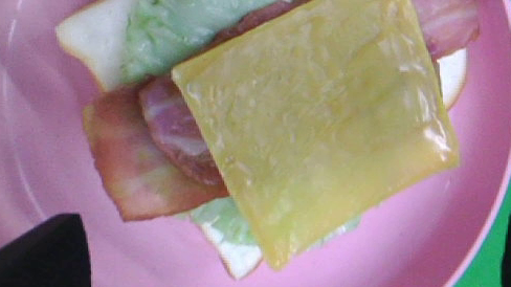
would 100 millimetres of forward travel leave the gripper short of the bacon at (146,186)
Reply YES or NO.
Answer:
NO
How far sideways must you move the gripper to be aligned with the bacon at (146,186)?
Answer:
The side offset from the fingertips to the bacon at (146,186) works out to 1.9 inches to the left.
